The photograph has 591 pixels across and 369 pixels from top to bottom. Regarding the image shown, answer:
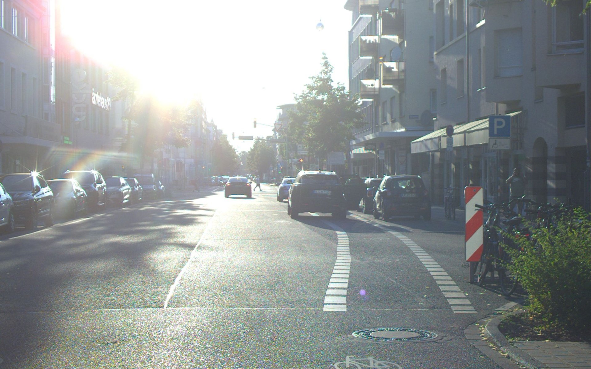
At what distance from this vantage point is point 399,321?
1089 centimetres

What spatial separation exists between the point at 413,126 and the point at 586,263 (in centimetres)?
5234

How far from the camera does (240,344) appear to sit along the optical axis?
9.34 meters

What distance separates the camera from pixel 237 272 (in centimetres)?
1557

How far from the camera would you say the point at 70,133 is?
197 ft

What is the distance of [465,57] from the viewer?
4677 centimetres

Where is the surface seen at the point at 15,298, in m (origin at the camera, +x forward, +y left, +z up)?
(12.55, 3.31, -1.39)

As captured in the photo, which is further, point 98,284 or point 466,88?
point 466,88

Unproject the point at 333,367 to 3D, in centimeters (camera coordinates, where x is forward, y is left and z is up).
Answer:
(836, -32, -147)

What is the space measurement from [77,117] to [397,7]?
72.3 feet

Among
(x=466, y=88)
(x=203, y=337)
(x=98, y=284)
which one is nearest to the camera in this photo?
(x=203, y=337)

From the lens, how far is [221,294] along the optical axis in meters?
13.0

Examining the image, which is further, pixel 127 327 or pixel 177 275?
pixel 177 275

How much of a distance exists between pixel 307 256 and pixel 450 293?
6082 millimetres

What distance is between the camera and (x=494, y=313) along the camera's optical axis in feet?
37.8

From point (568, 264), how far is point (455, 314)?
192 centimetres

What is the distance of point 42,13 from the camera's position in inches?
2056

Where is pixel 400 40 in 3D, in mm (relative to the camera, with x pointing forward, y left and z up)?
(67534, -6815, 8919)

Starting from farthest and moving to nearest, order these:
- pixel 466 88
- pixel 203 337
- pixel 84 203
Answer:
pixel 466 88 > pixel 84 203 > pixel 203 337

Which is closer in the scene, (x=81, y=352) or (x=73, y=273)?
(x=81, y=352)

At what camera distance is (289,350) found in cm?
909

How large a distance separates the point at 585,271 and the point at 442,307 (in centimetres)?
182

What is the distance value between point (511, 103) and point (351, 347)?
2890 cm
